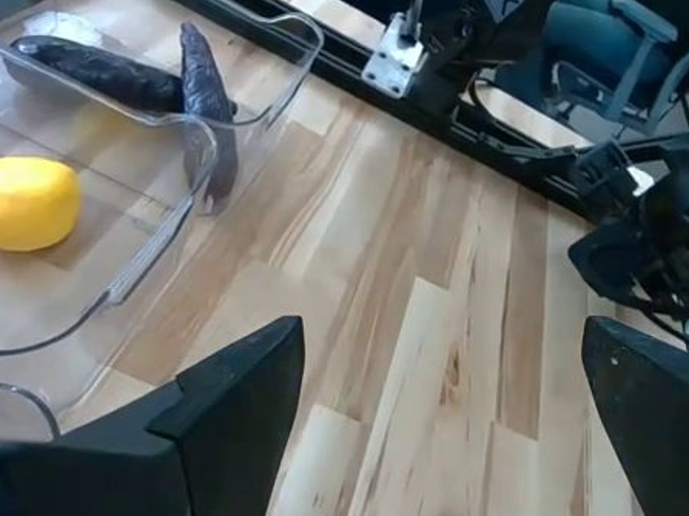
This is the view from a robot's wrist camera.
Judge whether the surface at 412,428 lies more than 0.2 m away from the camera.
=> Yes.
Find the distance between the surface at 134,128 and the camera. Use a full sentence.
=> Judging by eye, the surface at 134,128 is 0.426 m from the camera.
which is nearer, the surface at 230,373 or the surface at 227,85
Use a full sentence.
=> Looking at the surface at 230,373 and the surface at 227,85, what sits nearer the lens is the surface at 230,373.
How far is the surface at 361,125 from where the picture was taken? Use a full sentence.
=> The camera sees the surface at 361,125 at a depth of 0.533 m.
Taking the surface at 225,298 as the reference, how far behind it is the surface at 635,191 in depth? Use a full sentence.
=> From the camera, the surface at 635,191 is more distant than the surface at 225,298 by 0.080 m.
